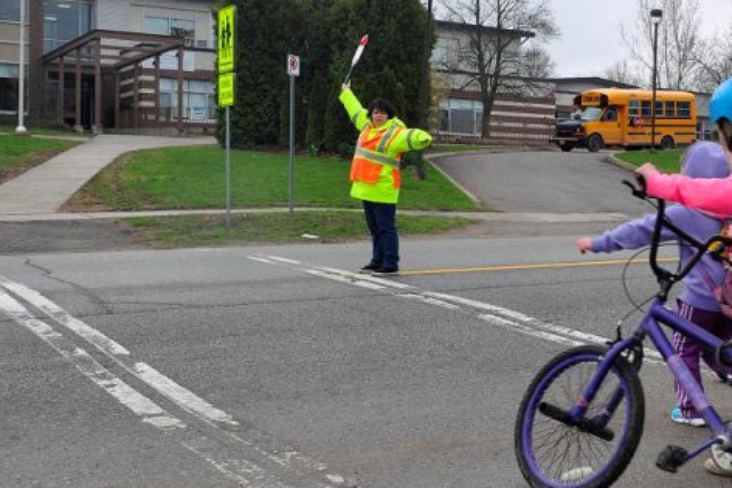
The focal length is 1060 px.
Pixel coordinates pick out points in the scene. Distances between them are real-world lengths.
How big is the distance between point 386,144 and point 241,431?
6.38 m

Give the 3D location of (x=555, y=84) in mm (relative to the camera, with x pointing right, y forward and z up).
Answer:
(13452, 74736, 11318)

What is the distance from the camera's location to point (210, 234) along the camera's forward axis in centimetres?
1615

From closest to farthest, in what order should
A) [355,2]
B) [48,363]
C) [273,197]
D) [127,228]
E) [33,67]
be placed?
[48,363], [127,228], [273,197], [355,2], [33,67]

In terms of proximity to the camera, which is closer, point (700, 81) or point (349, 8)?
point (349, 8)

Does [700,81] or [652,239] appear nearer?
[652,239]

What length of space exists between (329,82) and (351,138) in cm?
220

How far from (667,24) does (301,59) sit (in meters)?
43.2

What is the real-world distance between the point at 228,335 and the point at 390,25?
2070cm

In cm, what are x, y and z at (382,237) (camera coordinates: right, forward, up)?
(18, 1171, 7)

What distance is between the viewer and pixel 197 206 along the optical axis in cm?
1944

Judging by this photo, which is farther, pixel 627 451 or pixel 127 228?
pixel 127 228

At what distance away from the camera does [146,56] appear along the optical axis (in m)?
45.0

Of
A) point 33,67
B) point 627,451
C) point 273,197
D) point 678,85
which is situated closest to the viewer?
point 627,451

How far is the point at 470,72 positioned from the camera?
62.5m

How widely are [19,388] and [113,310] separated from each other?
253 cm

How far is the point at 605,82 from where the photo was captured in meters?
77.8

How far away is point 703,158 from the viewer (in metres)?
5.38

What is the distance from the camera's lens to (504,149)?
142 feet

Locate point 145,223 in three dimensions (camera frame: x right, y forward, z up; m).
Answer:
(-3.52, 17.19, 0.32)

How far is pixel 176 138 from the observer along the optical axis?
143 feet

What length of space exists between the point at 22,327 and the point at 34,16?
50883mm

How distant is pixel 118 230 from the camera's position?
16750 mm
